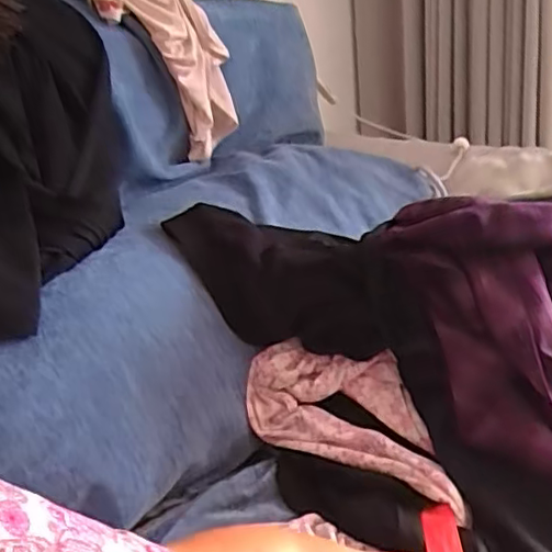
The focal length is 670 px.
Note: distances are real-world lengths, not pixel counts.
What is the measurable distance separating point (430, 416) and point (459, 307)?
10.5 centimetres

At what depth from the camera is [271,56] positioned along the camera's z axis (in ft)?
3.409

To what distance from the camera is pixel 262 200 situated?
34.05 inches

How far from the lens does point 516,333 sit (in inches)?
23.34

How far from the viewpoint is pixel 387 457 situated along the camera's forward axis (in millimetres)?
595

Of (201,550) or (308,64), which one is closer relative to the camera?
(201,550)

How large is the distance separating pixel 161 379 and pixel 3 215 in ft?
0.774

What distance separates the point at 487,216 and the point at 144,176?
479mm

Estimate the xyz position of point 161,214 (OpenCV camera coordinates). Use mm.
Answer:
(-135, -73, 795)

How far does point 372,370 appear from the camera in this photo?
2.202 feet

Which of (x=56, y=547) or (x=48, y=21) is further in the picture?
(x=48, y=21)

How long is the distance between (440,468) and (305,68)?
719mm

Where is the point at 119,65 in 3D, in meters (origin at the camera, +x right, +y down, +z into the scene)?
(-0.198, -0.266, 0.844)

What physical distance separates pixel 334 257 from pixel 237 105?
0.424 metres

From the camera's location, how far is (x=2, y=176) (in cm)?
70.2

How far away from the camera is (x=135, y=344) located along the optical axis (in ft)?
2.089

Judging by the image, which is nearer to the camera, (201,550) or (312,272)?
(201,550)

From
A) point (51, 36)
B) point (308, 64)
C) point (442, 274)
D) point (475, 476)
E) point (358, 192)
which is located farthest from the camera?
point (308, 64)

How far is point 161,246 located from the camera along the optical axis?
2.457ft

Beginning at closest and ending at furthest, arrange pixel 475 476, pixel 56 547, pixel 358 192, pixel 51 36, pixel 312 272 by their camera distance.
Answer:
1. pixel 56 547
2. pixel 475 476
3. pixel 312 272
4. pixel 51 36
5. pixel 358 192

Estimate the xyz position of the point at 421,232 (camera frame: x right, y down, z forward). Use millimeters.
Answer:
(141, -42, 642)

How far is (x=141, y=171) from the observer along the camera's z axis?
0.907m

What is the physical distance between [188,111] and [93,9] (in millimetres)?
173
